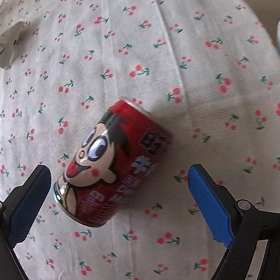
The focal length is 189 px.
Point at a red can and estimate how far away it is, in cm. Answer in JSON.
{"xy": [110, 166], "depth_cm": 11.1}
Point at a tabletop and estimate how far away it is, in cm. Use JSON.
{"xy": [149, 23], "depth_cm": 18.0}
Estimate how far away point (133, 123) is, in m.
0.112
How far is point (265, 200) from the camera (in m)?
0.112
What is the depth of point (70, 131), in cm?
18.1
